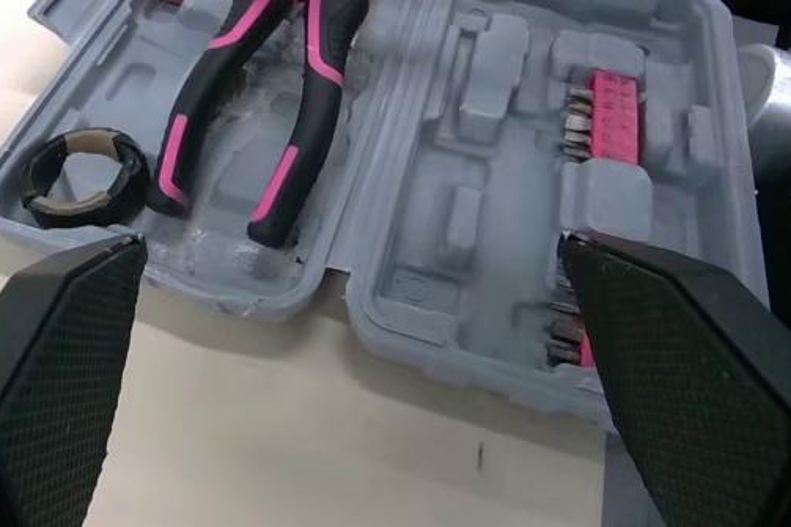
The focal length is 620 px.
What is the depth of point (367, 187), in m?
0.201
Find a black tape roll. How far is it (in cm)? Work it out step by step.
Pixel: (107, 208)
Opposite edges: (22, 177), (148, 177)
Apparent size = 148 − 22 = 126 px
Actual size ≈ 4.0 cm
Distance from the camera = focal length × actual size / apparent size = 620 × 4.0 / 126 = 19.7 cm
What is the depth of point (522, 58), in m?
0.244
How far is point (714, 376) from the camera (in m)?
0.065
